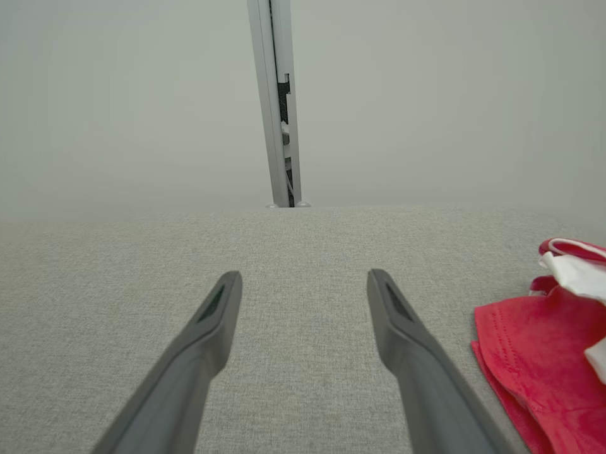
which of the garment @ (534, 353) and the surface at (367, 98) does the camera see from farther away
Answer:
The surface at (367, 98)
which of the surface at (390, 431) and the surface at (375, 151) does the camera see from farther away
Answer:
The surface at (375, 151)
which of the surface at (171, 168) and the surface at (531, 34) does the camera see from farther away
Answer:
The surface at (171, 168)
